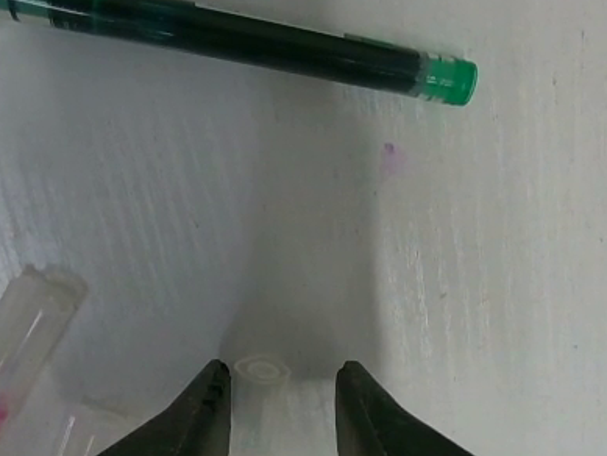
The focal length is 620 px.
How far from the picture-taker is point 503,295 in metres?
0.150

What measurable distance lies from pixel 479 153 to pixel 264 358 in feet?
0.227

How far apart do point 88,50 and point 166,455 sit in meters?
0.082

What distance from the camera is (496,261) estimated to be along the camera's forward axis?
5.81 inches

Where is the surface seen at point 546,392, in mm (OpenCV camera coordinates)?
(64, 43, 159)

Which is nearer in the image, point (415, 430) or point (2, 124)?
point (415, 430)

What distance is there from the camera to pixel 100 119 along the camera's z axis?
12.9 centimetres

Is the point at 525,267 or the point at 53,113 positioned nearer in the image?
the point at 53,113

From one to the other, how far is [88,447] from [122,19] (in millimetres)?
101

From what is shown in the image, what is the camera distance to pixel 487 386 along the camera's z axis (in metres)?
0.157

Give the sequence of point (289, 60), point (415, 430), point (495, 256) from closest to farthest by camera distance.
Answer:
point (415, 430)
point (289, 60)
point (495, 256)

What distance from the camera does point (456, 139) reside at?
139 mm

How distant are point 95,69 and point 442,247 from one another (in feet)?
0.280

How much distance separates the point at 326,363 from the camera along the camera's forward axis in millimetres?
150

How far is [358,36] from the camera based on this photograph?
127 mm

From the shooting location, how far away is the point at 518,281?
150 millimetres

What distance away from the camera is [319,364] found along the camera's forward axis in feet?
0.491

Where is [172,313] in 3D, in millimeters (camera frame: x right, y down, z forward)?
(-31, 20, 142)

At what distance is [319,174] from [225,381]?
0.163ft

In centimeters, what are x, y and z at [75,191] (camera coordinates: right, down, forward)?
(-4.9, -0.8, 13.2)

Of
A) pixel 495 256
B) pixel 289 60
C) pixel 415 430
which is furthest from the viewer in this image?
pixel 495 256

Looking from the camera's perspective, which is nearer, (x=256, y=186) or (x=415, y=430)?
(x=415, y=430)

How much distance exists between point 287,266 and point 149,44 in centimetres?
5.6
